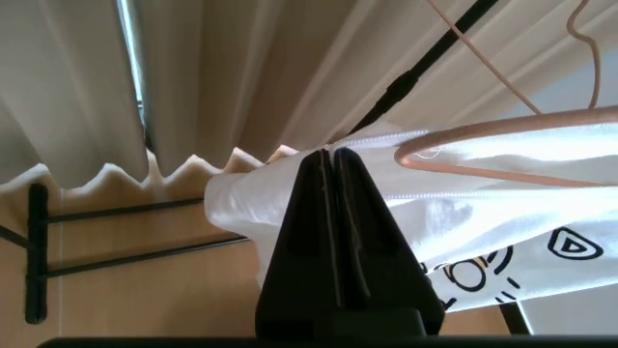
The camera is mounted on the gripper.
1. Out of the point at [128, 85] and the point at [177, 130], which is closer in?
The point at [128, 85], I think.
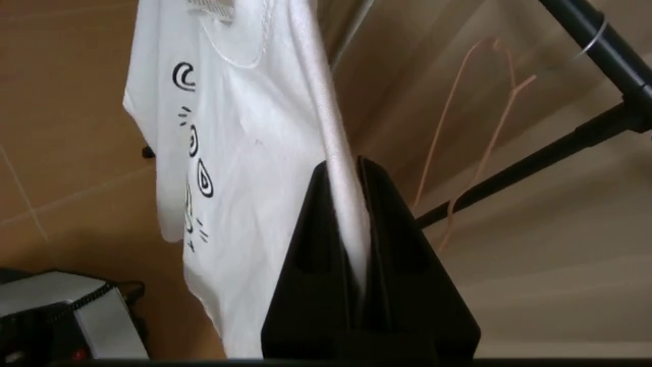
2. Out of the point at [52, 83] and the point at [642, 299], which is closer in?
The point at [642, 299], I think.
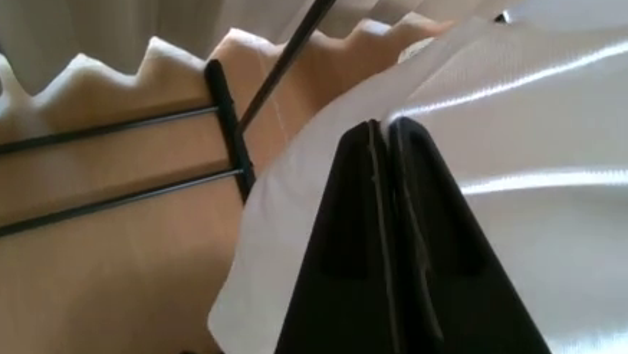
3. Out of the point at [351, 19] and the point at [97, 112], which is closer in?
The point at [97, 112], I think.
